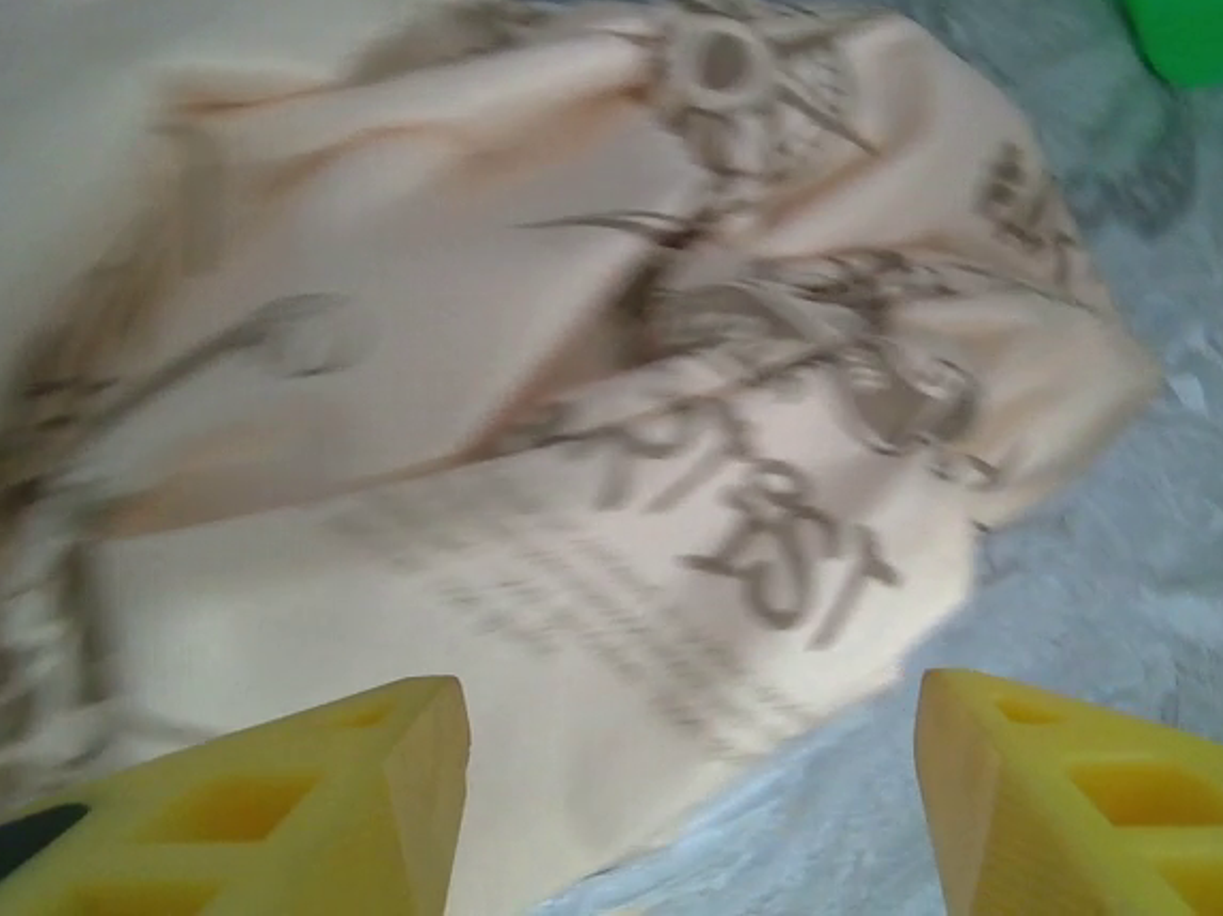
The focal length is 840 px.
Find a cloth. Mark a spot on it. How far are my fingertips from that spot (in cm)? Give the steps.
Where the fingertips would meet: at (688, 719), depth: about 9.3 cm
Cloth: at (735, 231), depth: about 18.8 cm
Forward = object depth - fingertip depth = 18.8 - 9.3 = 9.5 cm
Right of the fingertips: about 1.2 cm
Down from the fingertips: about -7.4 cm
Total distance = sqrt(forward^2 + right^2 + down^2) = sqrt(9.5^2 + 1.2^2 + (-7.4)^2) = 12.1 cm
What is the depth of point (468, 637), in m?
0.153
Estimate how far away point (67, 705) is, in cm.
13.5
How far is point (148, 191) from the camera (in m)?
0.154
